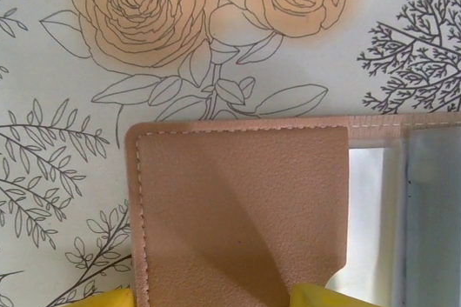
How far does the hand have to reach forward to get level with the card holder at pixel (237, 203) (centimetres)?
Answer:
about 1.0 centimetres
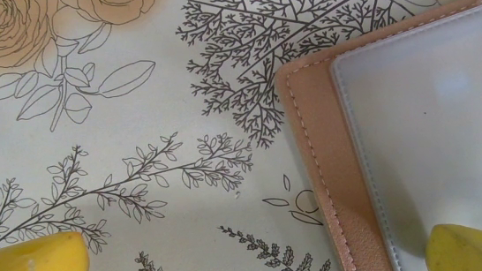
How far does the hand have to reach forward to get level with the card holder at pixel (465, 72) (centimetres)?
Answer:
about 2.3 centimetres
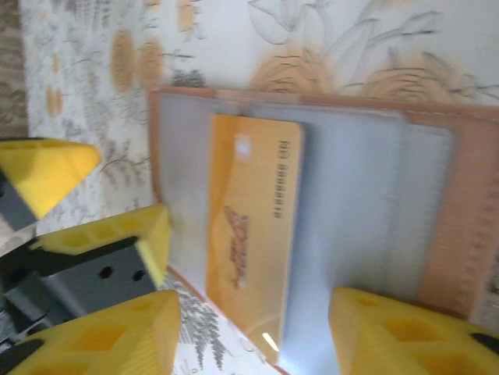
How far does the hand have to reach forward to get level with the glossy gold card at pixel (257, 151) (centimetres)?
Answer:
about 3.4 centimetres
